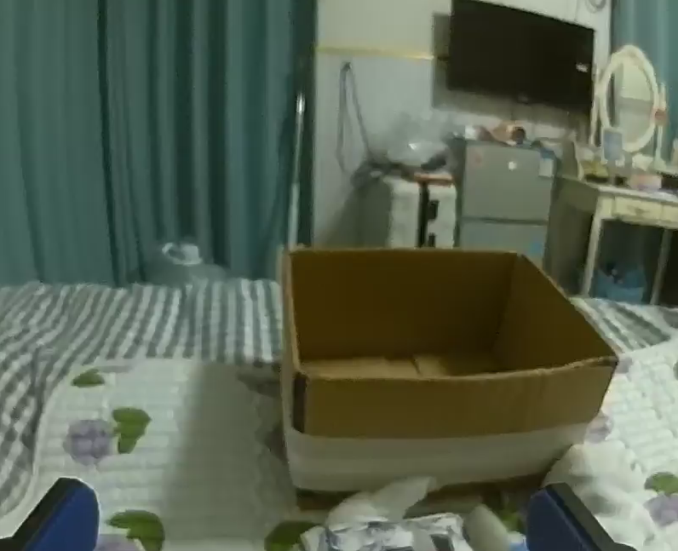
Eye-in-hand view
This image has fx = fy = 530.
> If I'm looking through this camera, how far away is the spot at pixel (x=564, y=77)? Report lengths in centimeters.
That's 206.9 cm.
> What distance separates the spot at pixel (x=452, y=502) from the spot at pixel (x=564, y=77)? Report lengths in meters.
That's roughly 2.233 m.
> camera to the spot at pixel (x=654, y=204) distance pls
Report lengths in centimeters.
Roughly 190.5 cm.
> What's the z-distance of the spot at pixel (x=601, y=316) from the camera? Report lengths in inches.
Depth: 23.4 in.
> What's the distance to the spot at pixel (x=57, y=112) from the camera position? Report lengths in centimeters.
I'd say 150.9 cm.
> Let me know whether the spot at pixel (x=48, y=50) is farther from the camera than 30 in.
yes
